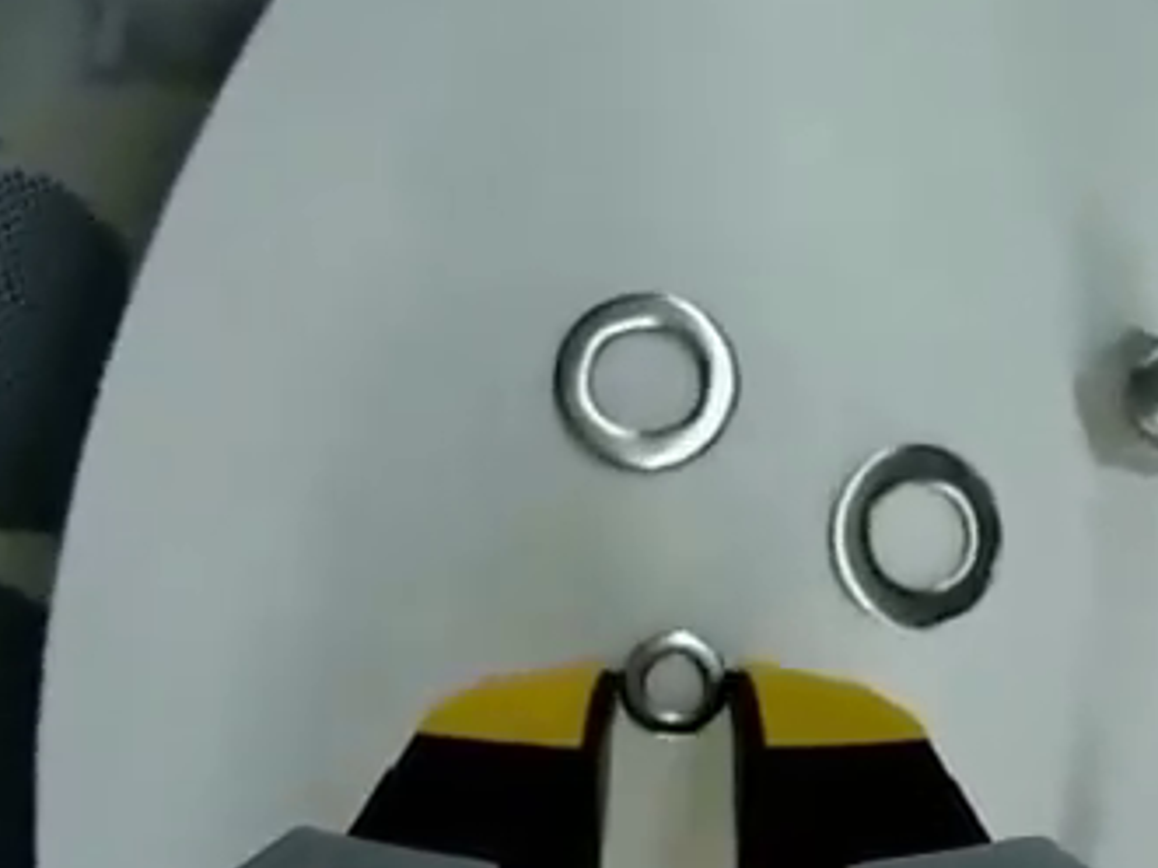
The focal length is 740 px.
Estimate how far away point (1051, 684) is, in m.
0.122
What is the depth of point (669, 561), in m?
0.132
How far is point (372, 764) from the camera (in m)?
0.115
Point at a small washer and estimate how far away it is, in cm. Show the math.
Position in the image: (648, 313)
Edges: (554, 383), (736, 383)
Size in pixels = 736 - 554 = 182 px
Physical size ≈ 3.5 cm
Distance from the camera = focal length × physical size / size in pixels = 740 × 3.5 / 182 = 14.2 cm
